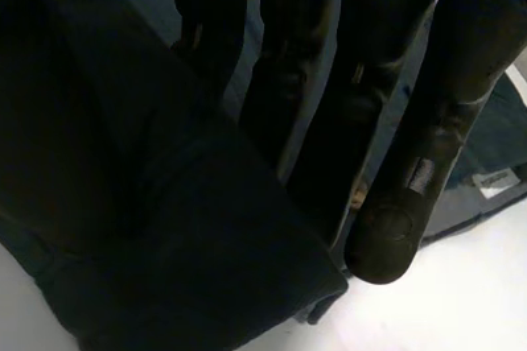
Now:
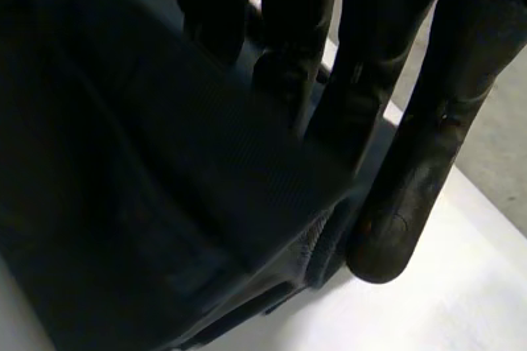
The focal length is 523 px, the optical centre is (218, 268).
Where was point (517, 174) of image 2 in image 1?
out of view
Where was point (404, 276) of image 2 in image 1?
out of view
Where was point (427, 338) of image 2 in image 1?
out of view
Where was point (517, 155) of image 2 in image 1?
out of view
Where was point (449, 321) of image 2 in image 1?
out of view
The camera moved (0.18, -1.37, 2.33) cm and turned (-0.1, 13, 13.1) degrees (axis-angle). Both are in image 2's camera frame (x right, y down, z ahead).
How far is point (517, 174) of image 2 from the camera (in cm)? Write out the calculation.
Same point in image 1: out of view, so can't triangulate
Estimated depth ≈ 57.7 cm
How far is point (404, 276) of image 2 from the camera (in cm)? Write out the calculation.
Same point in image 1: out of view, so can't triangulate
Estimated depth ≈ 28.4 cm
